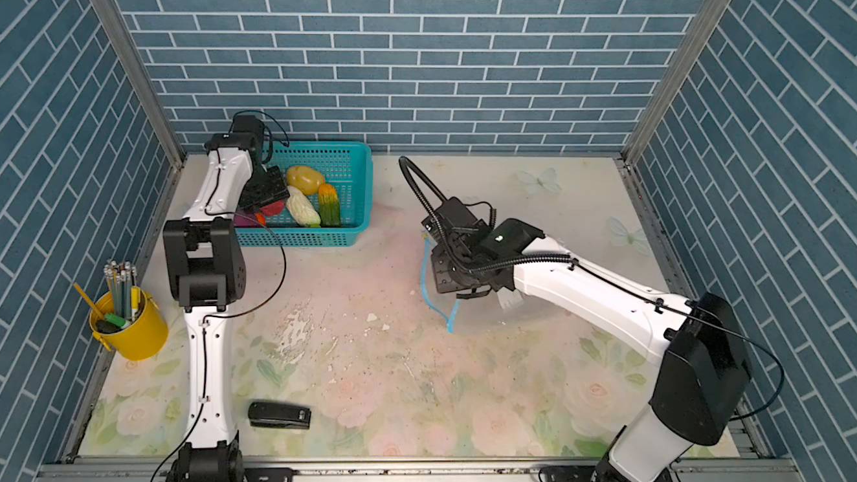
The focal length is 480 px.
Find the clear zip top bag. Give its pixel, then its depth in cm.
(459, 310), 81.4 cm
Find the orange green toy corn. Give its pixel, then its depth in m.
(327, 200), 1.074 m
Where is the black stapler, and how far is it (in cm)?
(263, 414), 79.9 cm
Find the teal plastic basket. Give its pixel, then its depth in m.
(348, 166), 1.144 m
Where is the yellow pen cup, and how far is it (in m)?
(141, 340), 0.835 m
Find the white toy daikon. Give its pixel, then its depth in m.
(303, 213), 1.064 m
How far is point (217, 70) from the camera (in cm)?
107.3
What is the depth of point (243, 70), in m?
1.073
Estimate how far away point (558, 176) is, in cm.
121.1
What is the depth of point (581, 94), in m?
1.128
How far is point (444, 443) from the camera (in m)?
0.807
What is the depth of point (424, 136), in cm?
122.8
